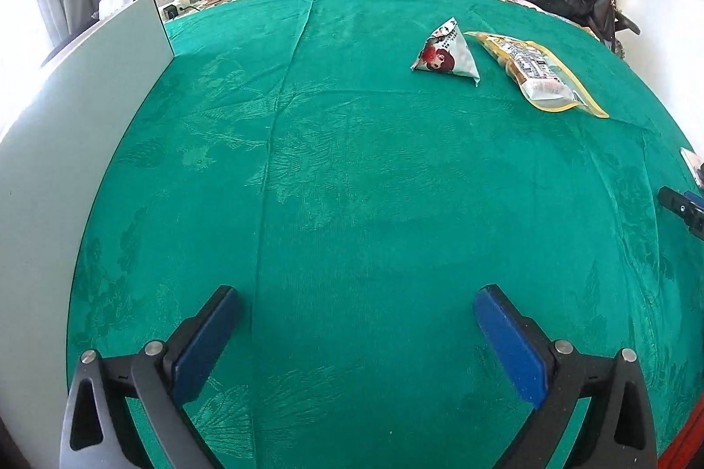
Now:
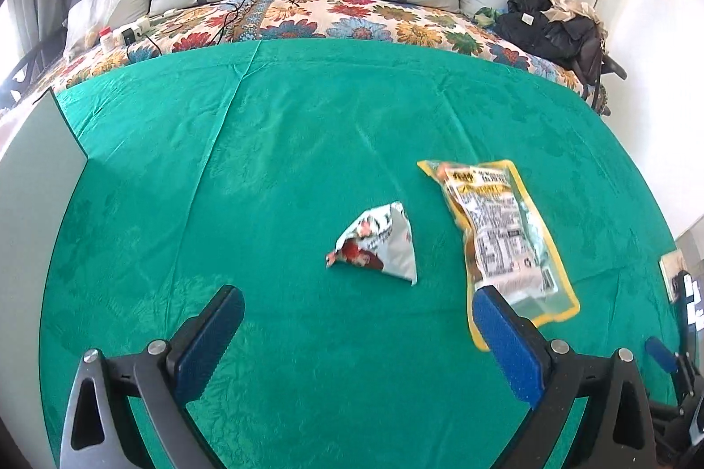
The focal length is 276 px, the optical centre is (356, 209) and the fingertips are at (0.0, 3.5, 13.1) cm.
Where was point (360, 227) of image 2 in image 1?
[435, 34]
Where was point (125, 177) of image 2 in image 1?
[221, 53]
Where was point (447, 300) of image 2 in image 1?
[503, 96]
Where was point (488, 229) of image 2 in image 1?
[522, 55]
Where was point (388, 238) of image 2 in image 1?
[455, 38]
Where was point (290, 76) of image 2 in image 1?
[353, 0]
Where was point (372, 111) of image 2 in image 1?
[422, 15]
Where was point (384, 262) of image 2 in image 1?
[455, 58]
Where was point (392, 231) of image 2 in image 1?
[456, 35]
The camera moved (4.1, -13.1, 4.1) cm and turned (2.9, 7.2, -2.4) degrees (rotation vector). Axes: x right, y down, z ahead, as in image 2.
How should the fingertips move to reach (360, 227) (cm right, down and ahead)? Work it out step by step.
Match in image 1: (435, 34)
Lens distortion: too large to triangulate
Estimated depth ~ 14.5 cm
Right of the camera = (x - centre x) * depth / focal length = (360 - 356) * 14.5 / 276 = 0.2 cm
Down from the camera = (y - centre y) * depth / focal length = (227 - 209) * 14.5 / 276 = 0.9 cm
Offset = (right, down, depth) - fingertips = (0.2, 0.9, 14.5) - (0.0, 3.5, 13.1) = (0.2, -2.6, 1.4) cm
Is that point where the fingertips would close? no
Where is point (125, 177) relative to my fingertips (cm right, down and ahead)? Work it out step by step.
Match in image 1: (221, 53)
Lens distortion: too large to triangulate
Estimated depth ~ 17.9 cm
Right of the camera ~ -20.5 cm
Down from the camera ~ -2.9 cm
Offset = (right, down, depth) - fingertips = (-20.5, -2.9, 17.9) - (0.0, 3.5, 13.1) = (-20.5, -6.4, 4.8) cm
Is that point where the fingertips would close? no
